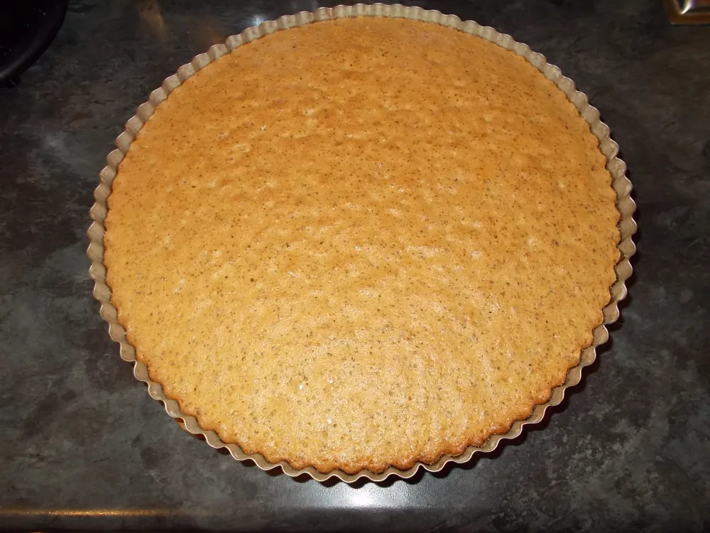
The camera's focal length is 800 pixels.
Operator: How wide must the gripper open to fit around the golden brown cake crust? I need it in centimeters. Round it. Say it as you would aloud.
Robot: twenty-seven centimetres
